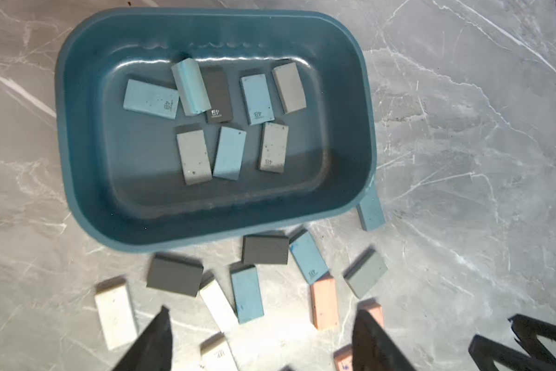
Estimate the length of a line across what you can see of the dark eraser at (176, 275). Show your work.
Physical size ≈ 4.4 cm
Edge pixels: (150, 270), (200, 280)
Size in pixels = √((200 − 150)² + (280 − 270)²) = 51 px
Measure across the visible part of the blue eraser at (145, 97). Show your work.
Physical size ≈ 4.4 cm
Edge pixels: (125, 93), (177, 104)
Size in pixels = √((177 − 125)² + (104 − 93)²) = 53 px
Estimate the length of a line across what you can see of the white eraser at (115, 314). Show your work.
Physical size ≈ 4.6 cm
Edge pixels: (109, 287), (123, 344)
Size in pixels = √((123 − 109)² + (344 − 287)²) = 59 px
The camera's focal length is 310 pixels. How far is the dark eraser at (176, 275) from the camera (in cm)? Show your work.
Depth = focal length × physical size / size in pixels = 310 × 4.4 / 51 = 26.7 cm
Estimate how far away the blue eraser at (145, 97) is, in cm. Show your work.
Depth = focal length × physical size / size in pixels = 310 × 4.4 / 53 = 25.7 cm
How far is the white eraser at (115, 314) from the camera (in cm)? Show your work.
Depth = focal length × physical size / size in pixels = 310 × 4.6 / 59 = 24.2 cm
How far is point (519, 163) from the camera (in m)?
0.418
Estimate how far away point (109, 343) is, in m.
0.257
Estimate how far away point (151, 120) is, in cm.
28.3
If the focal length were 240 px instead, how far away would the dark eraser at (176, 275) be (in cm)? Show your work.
Depth = focal length × physical size / size in pixels = 240 × 4.4 / 51 = 20.7 cm
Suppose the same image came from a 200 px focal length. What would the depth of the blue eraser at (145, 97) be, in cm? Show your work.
Depth = focal length × physical size / size in pixels = 200 × 4.4 / 53 = 16.6 cm
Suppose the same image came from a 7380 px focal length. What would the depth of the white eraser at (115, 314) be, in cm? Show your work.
Depth = focal length × physical size / size in pixels = 7380 × 4.6 / 59 = 575.4 cm
